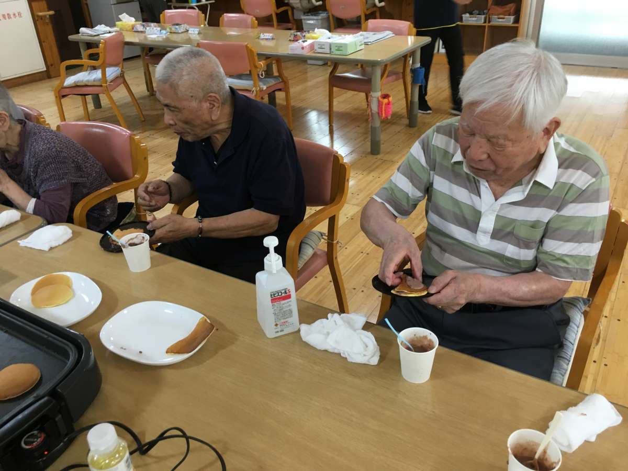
distance from camera to the white round plate located at <149, 332>? I need it in m. Reply in plain English. The depth is 1.4 m.
How much is the distance from the paper cup located at <415, 358> to the wooden table located at <281, 49>? I need it in m. Reply in plain English. 3.0 m
Of the wooden table located at <281, 49> and the paper cup located at <415, 358>, which is a longer way from the camera? Reply in plain English. The wooden table is the more distant one.
Could you figure out which of the dorayaki pancake located at <192, 338> and the spot at <45, 256> is farther away? Reply in plain English. Looks like the spot at <45, 256>.
Please determine how far apart the white round plate located at <149, 332> and the dorayaki pancake located at <192, 338> are. I need it in m. Reply in plain English. Looks like 0.1 m.
